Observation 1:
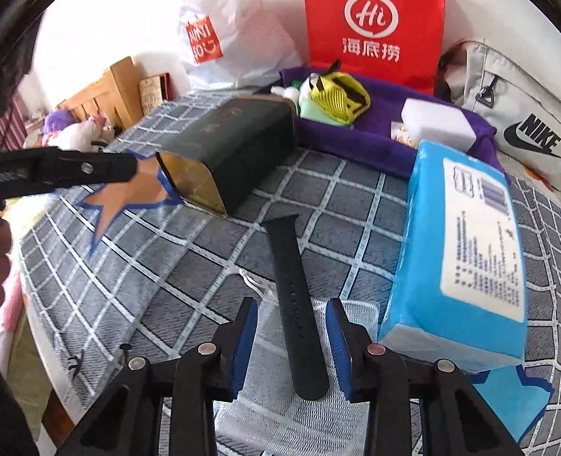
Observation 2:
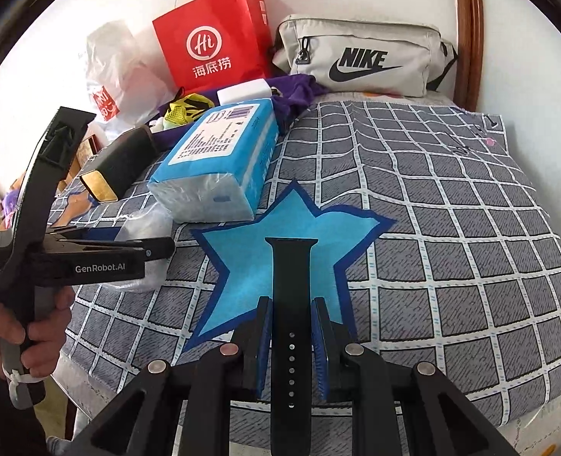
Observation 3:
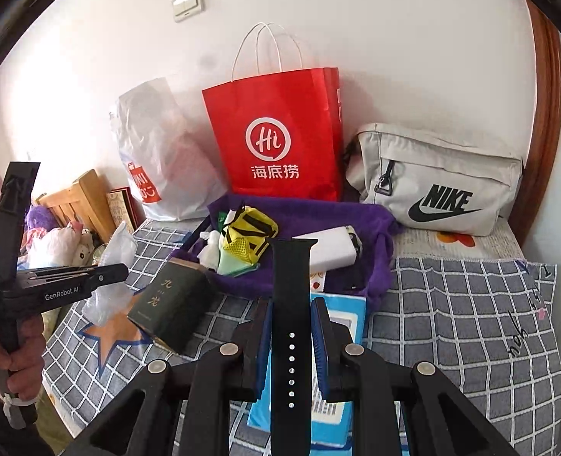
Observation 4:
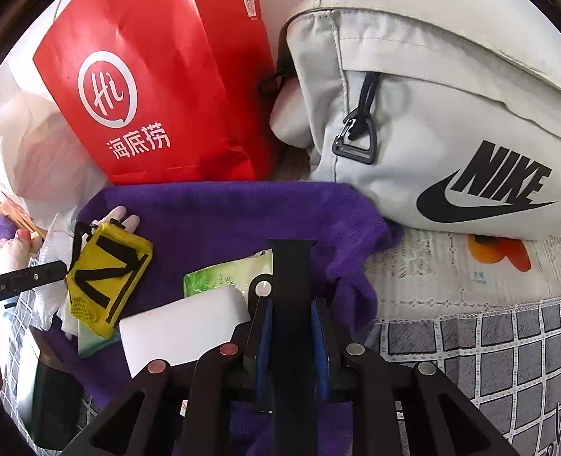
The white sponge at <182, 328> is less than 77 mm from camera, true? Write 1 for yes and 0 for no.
0
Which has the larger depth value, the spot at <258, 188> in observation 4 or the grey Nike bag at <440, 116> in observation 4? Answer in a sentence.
The farther one is the spot at <258, 188> in observation 4.
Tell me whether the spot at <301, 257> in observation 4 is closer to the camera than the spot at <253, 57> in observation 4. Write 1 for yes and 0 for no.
1
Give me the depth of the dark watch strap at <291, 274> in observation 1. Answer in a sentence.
The camera is 161 mm from the dark watch strap at <291, 274> in observation 1.
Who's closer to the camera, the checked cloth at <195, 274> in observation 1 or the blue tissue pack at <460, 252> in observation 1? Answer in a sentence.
The blue tissue pack is in front.
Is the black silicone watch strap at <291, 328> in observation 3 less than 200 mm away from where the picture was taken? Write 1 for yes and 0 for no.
1
